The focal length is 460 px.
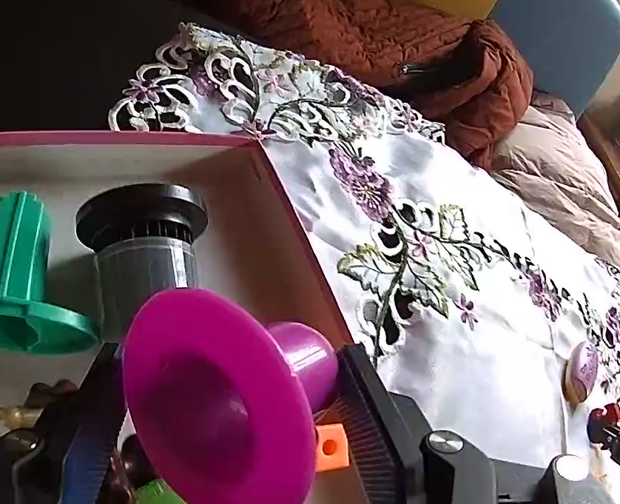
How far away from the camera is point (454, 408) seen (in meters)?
0.268

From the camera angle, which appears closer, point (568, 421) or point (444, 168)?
point (568, 421)

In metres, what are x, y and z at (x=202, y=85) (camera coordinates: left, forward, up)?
(0.077, 0.313, 0.123)

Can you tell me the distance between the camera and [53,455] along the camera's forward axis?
2.60 inches

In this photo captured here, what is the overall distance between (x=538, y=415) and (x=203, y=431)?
32.1cm

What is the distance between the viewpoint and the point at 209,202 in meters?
0.253

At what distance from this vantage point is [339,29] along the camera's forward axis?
1.937 ft

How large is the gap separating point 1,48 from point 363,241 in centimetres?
29.0

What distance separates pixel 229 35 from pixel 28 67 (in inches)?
6.40

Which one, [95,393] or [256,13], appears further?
[256,13]

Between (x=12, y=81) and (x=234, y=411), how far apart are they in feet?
0.867

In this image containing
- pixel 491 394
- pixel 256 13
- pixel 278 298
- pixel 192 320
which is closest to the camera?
pixel 192 320

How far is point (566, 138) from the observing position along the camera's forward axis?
0.774 meters

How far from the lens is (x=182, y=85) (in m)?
0.302

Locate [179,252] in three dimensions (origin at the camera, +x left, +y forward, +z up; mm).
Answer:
(51, 175, 0)

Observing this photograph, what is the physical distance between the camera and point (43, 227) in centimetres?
16.3

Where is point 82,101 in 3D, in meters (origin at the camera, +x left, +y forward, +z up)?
(0.143, 0.252, 0.097)

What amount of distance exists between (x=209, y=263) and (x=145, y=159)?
67 millimetres

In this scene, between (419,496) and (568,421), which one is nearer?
(419,496)

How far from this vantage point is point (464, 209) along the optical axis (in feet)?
1.354

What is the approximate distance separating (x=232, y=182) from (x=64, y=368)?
145mm

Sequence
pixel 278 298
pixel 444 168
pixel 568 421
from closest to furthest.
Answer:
pixel 278 298 < pixel 568 421 < pixel 444 168

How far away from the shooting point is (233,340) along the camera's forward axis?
8.8cm
